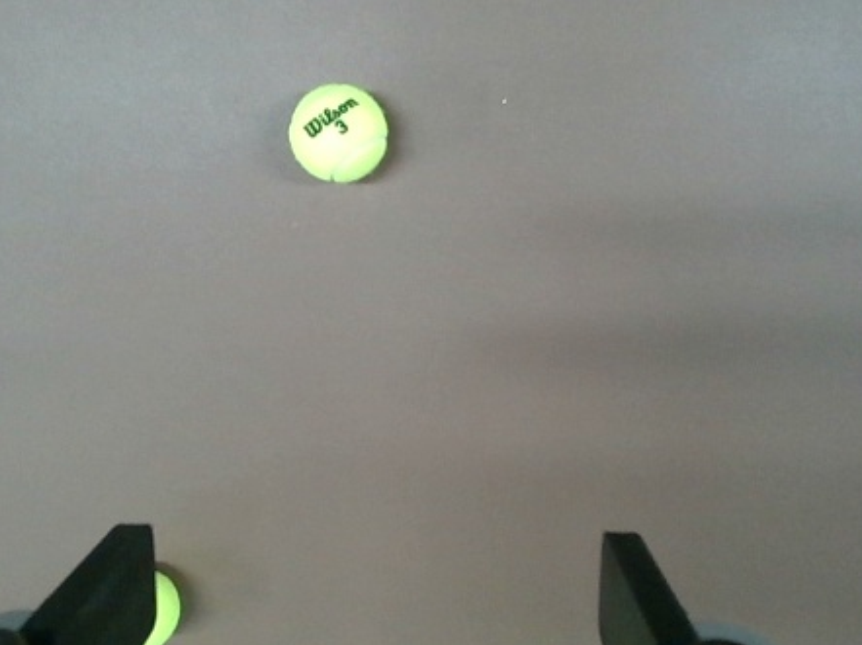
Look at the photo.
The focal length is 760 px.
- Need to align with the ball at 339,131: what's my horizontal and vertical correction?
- left by 4.9 centimeters and up by 13.7 centimeters
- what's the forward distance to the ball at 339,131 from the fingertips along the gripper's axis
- 36.3 centimeters
